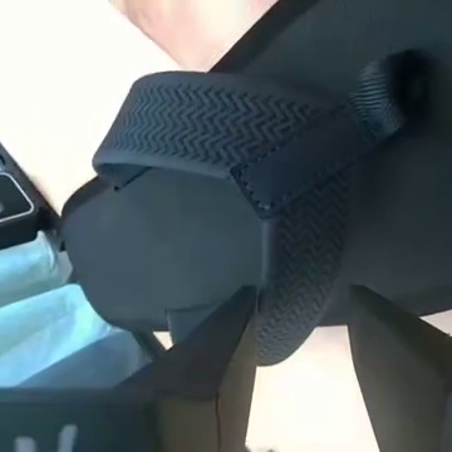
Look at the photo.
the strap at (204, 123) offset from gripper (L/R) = 2.9 centimetres left
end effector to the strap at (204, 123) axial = 2.3 centimetres
